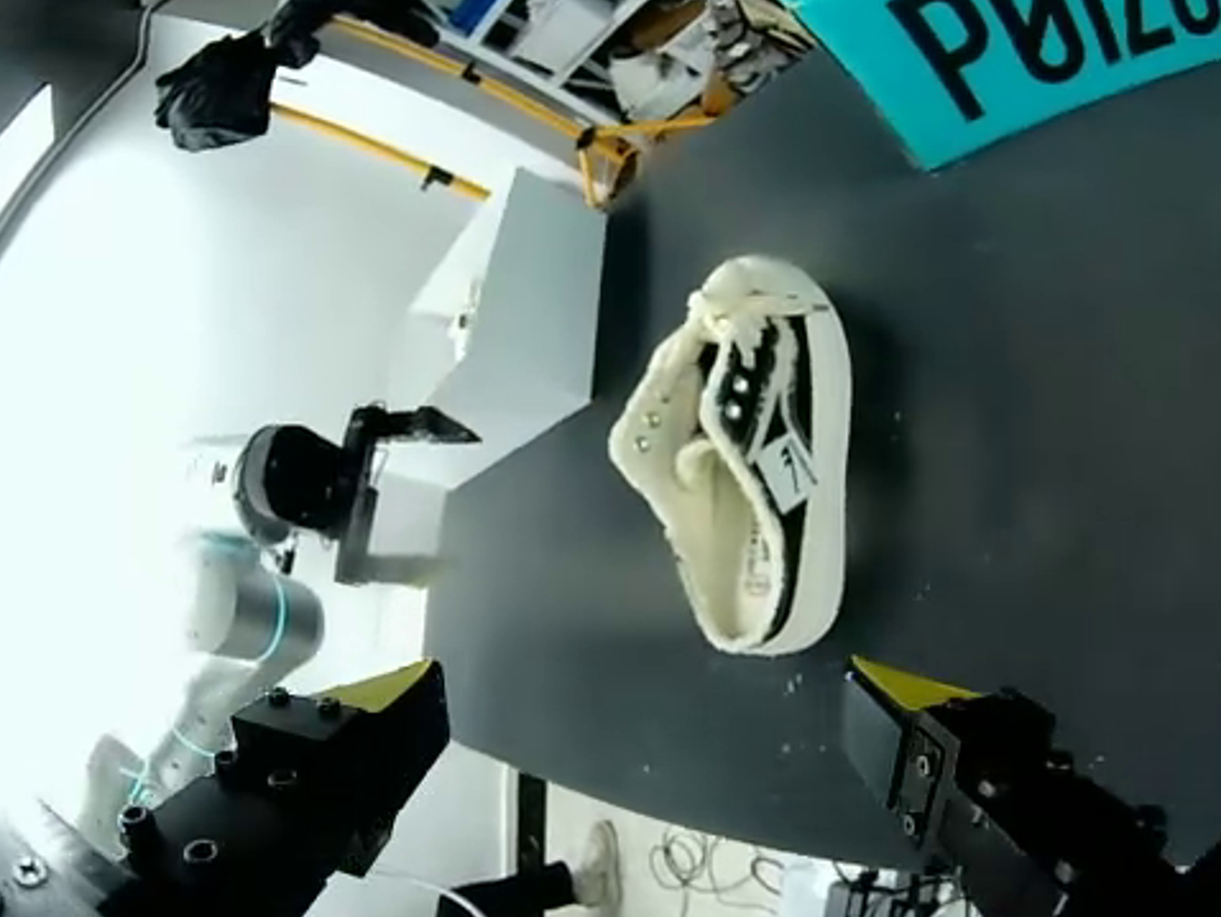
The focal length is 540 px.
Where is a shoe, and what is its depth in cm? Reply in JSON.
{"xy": [747, 450], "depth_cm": 26.1}
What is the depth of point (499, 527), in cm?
63.5
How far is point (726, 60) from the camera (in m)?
1.398
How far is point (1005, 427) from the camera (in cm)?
23.0
